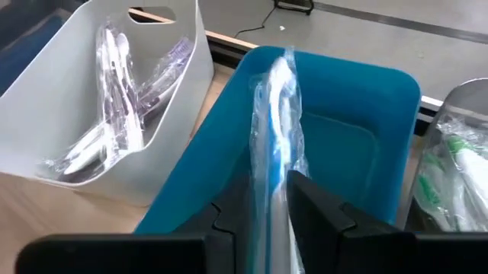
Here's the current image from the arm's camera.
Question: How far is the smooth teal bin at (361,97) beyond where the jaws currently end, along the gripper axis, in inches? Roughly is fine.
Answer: 4

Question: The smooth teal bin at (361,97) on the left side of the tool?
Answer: No

